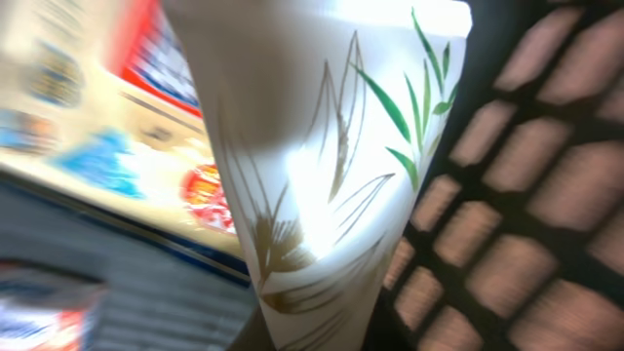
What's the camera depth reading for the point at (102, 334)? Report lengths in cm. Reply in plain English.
The distance from the camera to the point at (102, 334) is 18.8 centimetres.

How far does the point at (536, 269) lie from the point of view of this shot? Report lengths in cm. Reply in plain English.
Along the camera's viewing axis, the point at (536, 269) is 9.8 centimetres out.

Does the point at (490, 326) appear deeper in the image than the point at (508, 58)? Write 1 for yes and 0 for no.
0

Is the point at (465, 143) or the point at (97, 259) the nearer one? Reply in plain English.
Comparing the point at (465, 143) with the point at (97, 259), the nearer to the camera is the point at (465, 143).

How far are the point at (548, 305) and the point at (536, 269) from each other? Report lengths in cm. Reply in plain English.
The estimated distance from the point at (536, 269) to the point at (548, 305) is 1.1 centimetres.

